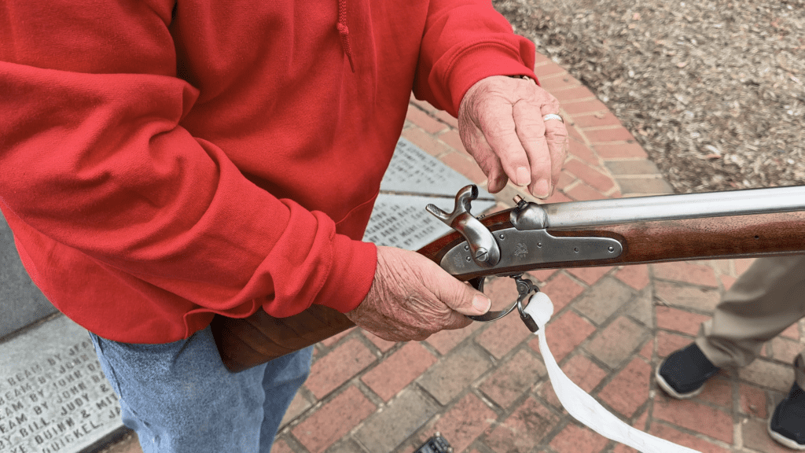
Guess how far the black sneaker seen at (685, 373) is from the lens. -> The depth of the black sneaker seen at (685, 373) is 1.77 metres.
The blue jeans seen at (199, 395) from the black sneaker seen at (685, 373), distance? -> Between the blue jeans seen at (199, 395) and the black sneaker seen at (685, 373), the distance is 1.26 metres.
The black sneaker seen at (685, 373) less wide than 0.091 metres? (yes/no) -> no
